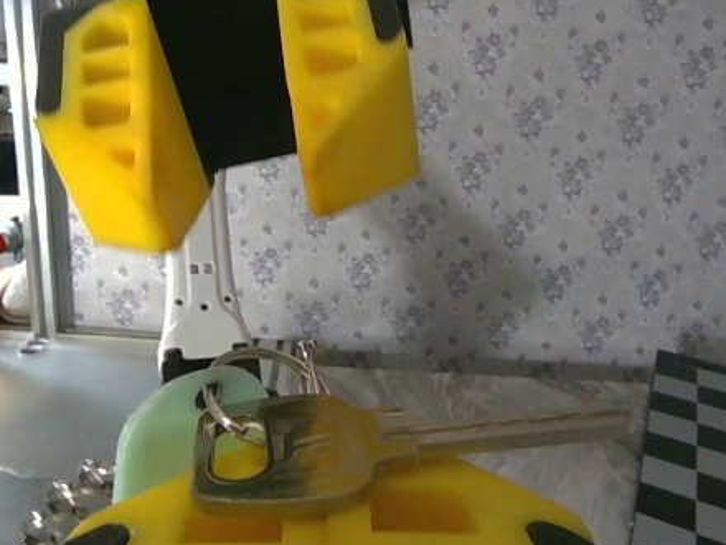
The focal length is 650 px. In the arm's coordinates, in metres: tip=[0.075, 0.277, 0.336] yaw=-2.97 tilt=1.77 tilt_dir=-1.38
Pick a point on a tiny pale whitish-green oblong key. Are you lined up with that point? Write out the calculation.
Tiny pale whitish-green oblong key: pixel (329, 446)
Where the gripper would land, going straight down: below the picture
Offset right in the picture ~ -0.001 m
Offset up in the picture ~ -0.010 m (as if seen from straight overhead; perspective puts the point's pixel above the landing spot)
Picture right, in the arm's axes = (cos(yaw), sin(yaw)) = (cos(-2.97), sin(-2.97)) = (-0.985, -0.171)
Picture up, in the arm's axes = (-sin(yaw), cos(yaw)) = (0.171, -0.985)
Move = offset right * picture right + offset up * picture up = -0.001 * (-0.985, -0.171) + (-0.010) * (0.171, -0.985) = (-0.001, 0.010) m
New position = tip + move = (0.075, 0.277) + (-0.001, 0.010) = (0.074, 0.287) m
Length of the move = sqrt((-0.001)**2 + 0.010**2) = 0.010 m
Lined up (within 0.02 m)? 0.010 < 0.02, so yes
